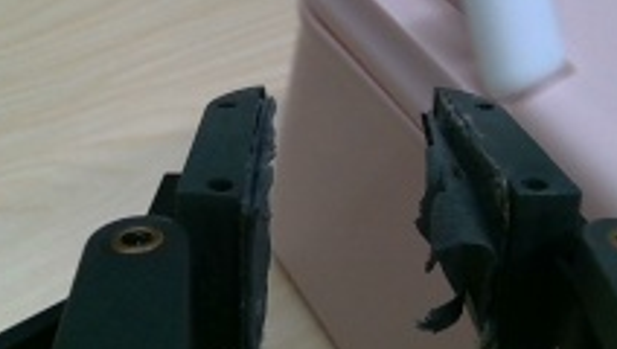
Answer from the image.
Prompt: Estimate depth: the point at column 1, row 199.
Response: About 26.5 centimetres

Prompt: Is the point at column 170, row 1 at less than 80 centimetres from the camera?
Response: Yes

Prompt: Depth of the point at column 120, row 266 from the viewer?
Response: About 6.7 centimetres

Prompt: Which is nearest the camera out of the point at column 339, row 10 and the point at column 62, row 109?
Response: The point at column 339, row 10

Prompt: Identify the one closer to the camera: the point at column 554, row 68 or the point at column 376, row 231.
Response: The point at column 554, row 68

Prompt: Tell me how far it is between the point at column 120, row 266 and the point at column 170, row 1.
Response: About 32.4 centimetres

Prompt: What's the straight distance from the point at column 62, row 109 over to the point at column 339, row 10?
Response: About 18.5 centimetres

